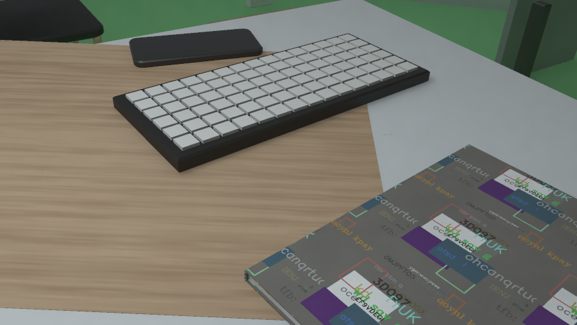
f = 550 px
camera-nearest of the keyboard at pixel (263, 98) and the phone at pixel (194, 48):
The keyboard.
the surface at (281, 226) camera depth:
39.1 centimeters.
the phone at pixel (194, 48) to the keyboard at pixel (263, 98) straight line:
15.9 centimeters.
d(the surface at (281, 226), the surface at (162, 68)):
29.0 centimeters.
